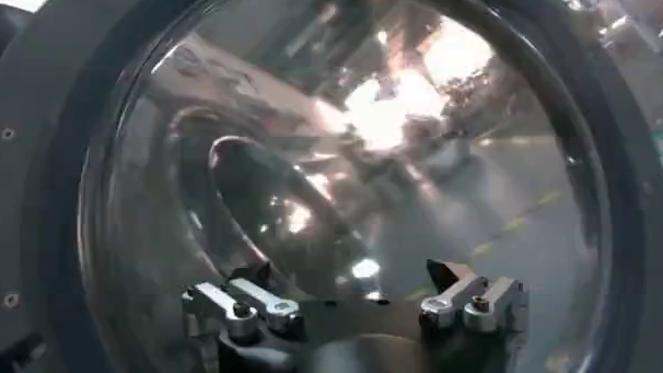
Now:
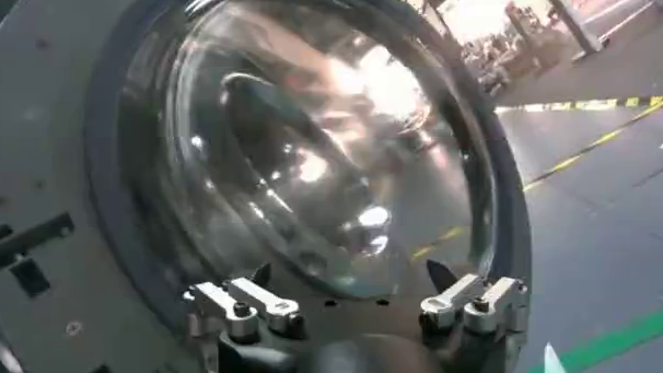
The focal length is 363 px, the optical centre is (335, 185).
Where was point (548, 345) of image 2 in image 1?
out of view
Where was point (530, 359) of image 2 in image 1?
out of view
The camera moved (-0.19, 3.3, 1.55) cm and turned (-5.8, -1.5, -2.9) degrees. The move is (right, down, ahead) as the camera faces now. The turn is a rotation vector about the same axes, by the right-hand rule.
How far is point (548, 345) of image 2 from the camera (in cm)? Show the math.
In image 1: out of view, so can't triangulate
Depth by eye ~ 71.8 cm
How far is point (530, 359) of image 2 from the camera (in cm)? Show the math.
In image 1: out of view, so can't triangulate
Depth by eye ~ 72.1 cm
